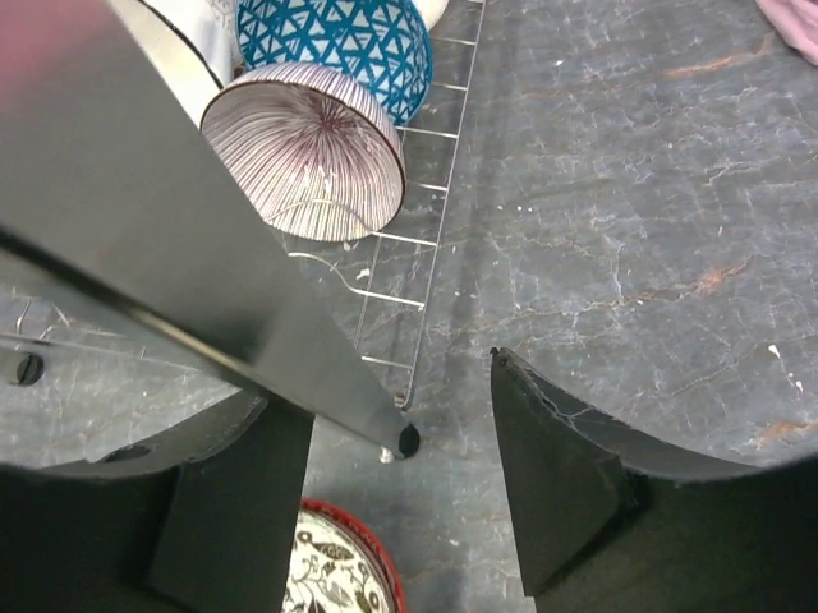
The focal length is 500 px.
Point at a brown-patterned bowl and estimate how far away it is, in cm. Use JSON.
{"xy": [302, 137], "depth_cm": 29.9}
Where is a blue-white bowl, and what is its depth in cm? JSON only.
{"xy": [376, 41], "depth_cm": 31.0}
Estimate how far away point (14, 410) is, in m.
0.330
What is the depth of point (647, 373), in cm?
31.2
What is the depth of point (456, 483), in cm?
30.0
